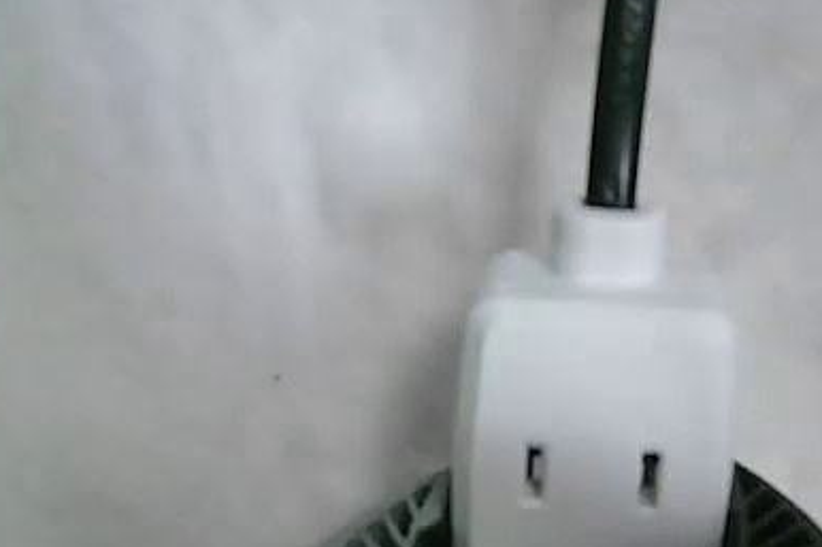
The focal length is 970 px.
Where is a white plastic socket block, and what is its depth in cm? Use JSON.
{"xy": [590, 454], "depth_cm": 9.9}
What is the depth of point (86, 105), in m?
0.116
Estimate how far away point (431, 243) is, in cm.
11.6
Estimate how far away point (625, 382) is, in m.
0.097
